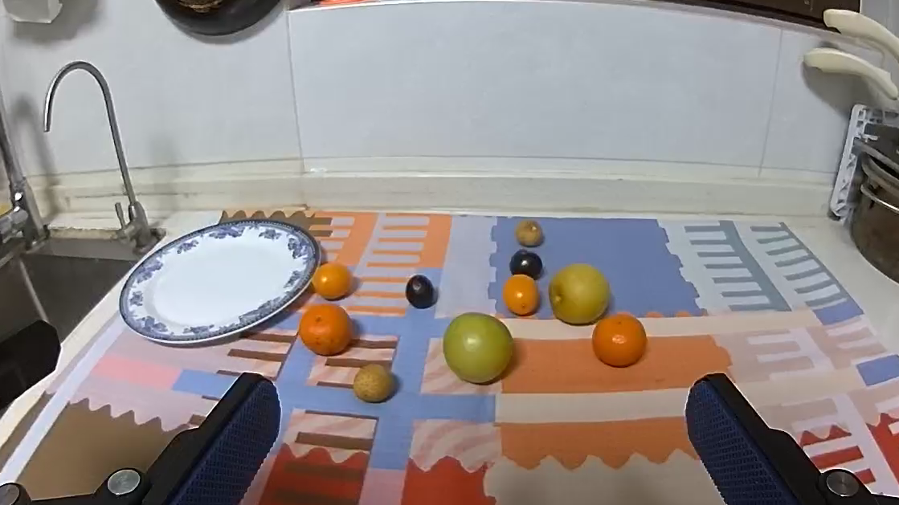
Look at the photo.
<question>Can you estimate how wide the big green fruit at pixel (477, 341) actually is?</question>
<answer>Roughly 1.9 inches</answer>
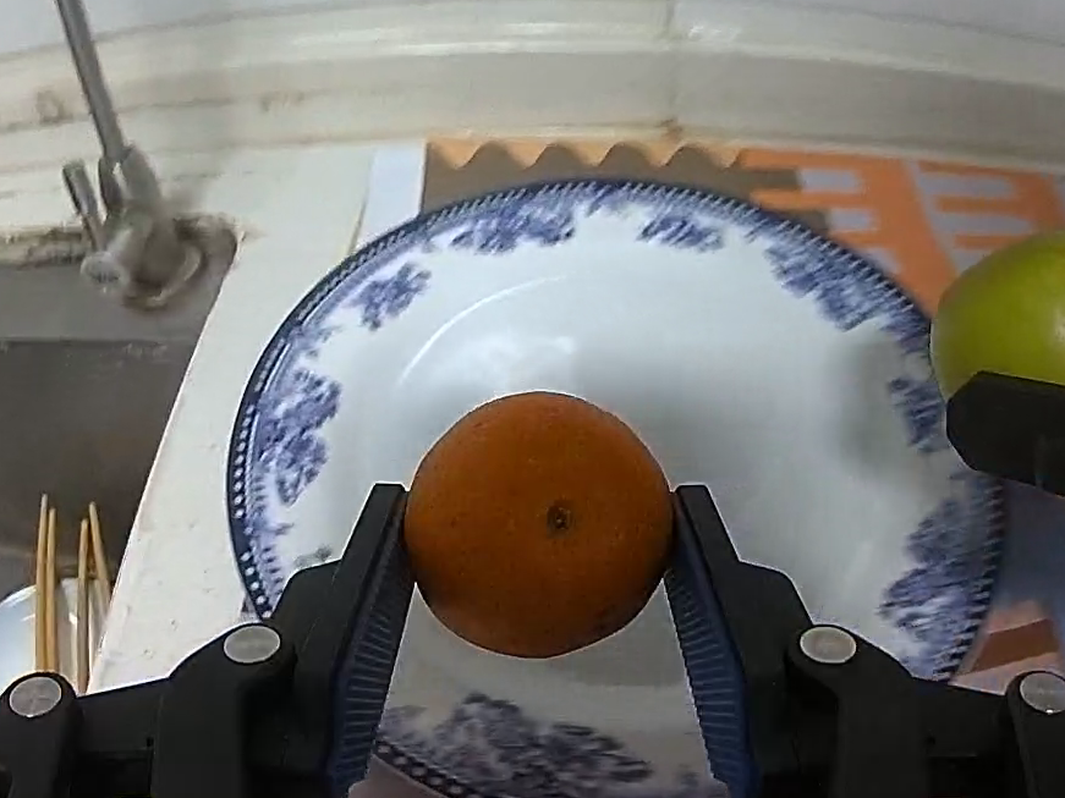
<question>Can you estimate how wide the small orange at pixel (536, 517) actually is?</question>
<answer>Roughly 1.5 inches</answer>
